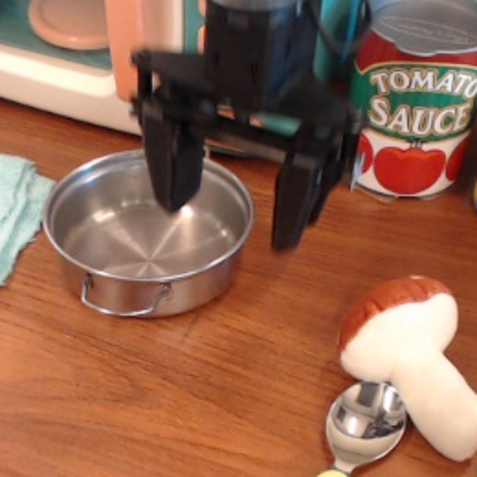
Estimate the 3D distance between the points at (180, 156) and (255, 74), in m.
0.061
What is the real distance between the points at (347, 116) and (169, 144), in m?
0.075
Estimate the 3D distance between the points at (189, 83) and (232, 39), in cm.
3.2
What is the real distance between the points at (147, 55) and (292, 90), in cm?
6.2
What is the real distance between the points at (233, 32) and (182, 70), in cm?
4.0
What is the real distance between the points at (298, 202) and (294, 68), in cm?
5.1
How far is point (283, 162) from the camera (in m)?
0.434
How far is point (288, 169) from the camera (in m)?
0.434
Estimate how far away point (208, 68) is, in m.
0.426
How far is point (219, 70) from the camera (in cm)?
42.4
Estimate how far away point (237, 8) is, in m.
0.391
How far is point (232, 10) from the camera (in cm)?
39.2
